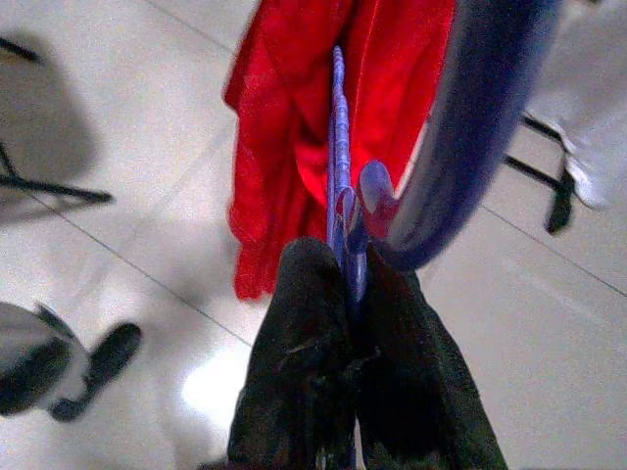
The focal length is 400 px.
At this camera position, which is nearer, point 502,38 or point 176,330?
point 502,38

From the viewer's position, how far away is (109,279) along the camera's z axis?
758 millimetres

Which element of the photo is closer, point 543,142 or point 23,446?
point 23,446

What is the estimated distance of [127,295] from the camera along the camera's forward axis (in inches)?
29.61

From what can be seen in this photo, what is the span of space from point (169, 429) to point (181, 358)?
4.61 inches

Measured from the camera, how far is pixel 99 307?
0.74 m

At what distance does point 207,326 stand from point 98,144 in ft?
1.53

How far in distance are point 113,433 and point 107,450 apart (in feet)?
0.09

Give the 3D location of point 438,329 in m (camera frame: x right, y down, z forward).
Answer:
(0.021, 0.016, 0.064)

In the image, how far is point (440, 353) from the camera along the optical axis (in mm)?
60

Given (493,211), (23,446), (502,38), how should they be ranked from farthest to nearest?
(493,211), (23,446), (502,38)

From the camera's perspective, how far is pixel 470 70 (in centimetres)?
5.4

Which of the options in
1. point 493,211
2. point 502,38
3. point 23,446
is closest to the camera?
point 502,38

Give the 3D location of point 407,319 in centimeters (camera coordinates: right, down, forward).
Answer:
(1.6, 1.4, 6.4)

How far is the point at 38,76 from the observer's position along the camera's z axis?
34.95 inches

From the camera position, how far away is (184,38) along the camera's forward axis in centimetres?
96.2

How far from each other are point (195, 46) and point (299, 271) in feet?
3.40

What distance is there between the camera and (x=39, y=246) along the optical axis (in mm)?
764

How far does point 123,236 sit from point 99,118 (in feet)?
0.95

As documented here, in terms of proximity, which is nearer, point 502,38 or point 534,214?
point 502,38

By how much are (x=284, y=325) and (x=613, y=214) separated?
3.812 feet

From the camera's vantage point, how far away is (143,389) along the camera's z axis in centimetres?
69.7

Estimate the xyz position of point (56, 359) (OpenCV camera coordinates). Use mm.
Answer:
(-284, 145, 440)
